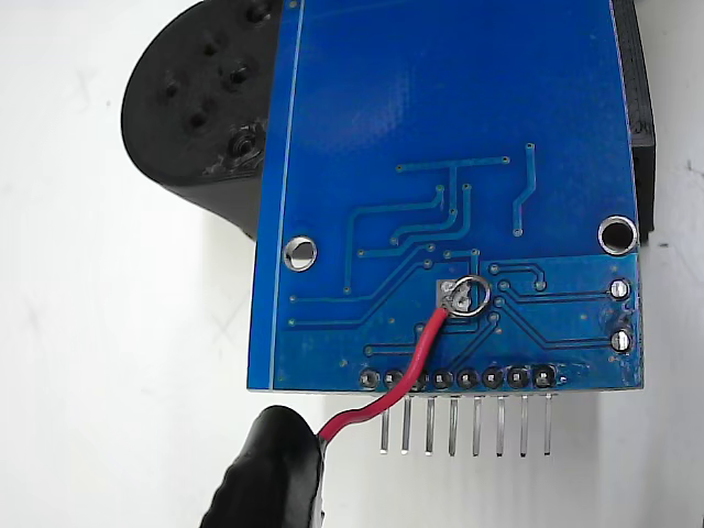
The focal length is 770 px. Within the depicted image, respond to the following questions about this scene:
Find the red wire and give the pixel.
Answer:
(408, 374)

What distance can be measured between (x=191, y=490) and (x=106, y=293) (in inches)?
3.55

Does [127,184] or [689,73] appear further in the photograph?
[127,184]

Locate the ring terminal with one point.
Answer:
(470,297)

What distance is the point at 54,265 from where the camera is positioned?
30.7 cm

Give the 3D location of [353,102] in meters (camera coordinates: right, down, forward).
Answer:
(-0.004, -0.039, 0.176)

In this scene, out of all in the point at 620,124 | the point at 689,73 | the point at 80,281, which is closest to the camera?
the point at 620,124

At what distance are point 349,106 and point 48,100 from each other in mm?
232

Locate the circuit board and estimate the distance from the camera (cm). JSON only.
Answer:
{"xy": [440, 121], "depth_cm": 16.7}

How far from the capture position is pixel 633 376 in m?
0.139

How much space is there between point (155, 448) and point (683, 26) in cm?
24.8

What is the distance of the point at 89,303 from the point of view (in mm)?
293

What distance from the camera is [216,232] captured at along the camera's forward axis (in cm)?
27.9

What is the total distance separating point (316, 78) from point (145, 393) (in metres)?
0.148

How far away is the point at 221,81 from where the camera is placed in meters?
0.198

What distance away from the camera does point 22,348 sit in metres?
0.303

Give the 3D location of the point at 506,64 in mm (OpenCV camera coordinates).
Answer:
(30, -46, 164)

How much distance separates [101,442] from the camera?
0.273 metres

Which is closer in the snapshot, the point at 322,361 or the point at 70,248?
the point at 322,361

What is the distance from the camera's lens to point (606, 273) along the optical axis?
0.145 metres
